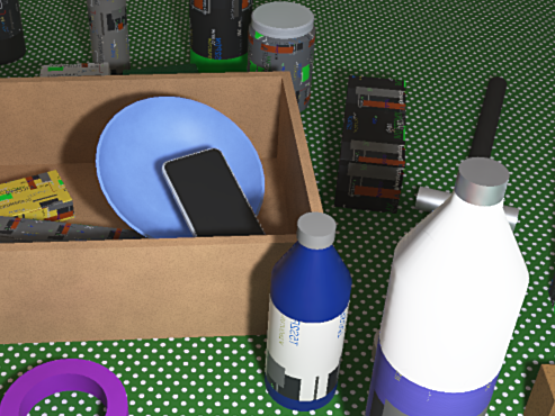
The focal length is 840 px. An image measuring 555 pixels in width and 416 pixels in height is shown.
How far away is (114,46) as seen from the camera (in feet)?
3.743

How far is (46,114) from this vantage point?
0.974 metres

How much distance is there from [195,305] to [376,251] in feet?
0.773

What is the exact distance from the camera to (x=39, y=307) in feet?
2.531

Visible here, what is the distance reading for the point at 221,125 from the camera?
36.43 inches

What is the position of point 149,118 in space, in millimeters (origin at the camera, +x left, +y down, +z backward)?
(139, -97, -904)

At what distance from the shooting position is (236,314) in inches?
31.66

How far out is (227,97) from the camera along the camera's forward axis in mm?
987

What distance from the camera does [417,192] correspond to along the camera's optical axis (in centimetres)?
101.4

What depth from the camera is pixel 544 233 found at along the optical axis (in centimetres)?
96.8

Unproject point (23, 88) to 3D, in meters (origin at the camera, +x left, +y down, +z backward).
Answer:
(0.292, -0.138, -0.948)

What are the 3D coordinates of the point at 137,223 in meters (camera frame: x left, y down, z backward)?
(0.142, 0.016, -0.849)

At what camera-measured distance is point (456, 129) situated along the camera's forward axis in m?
1.123
